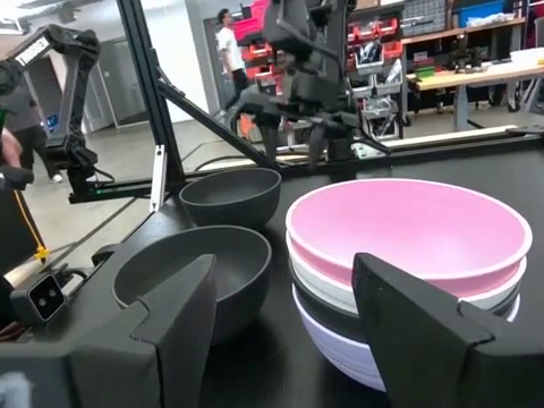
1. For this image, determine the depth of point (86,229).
2933 millimeters
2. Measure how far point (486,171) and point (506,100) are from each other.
3501 millimeters
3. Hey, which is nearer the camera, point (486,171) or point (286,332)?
point (286,332)
